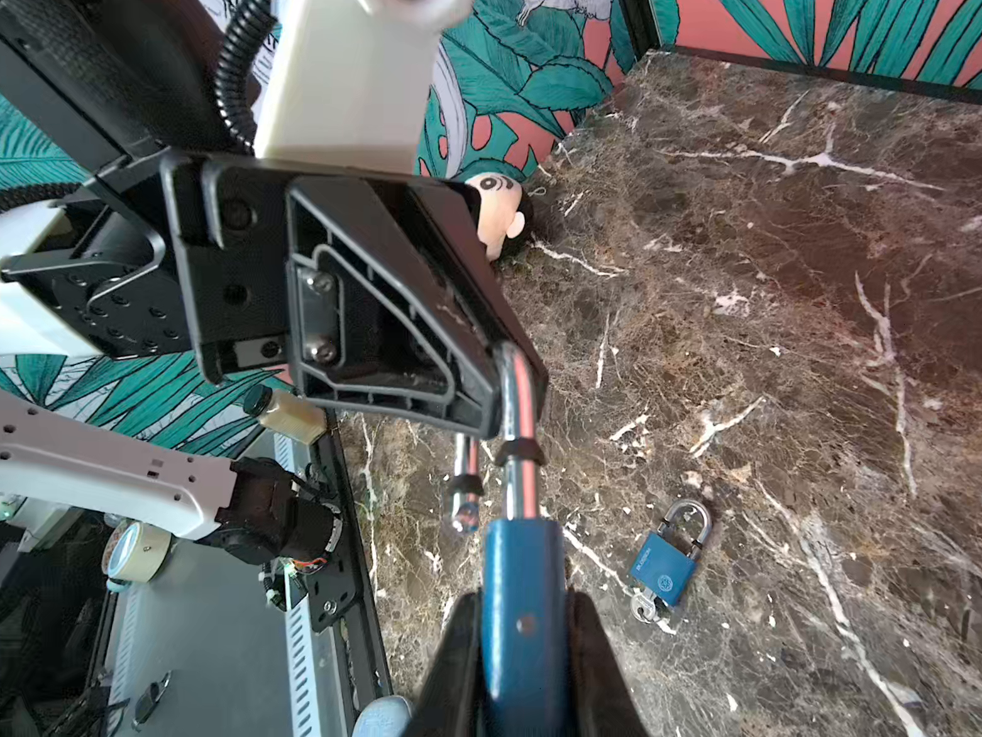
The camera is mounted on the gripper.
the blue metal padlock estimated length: 93 mm
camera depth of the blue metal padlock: 312 mm
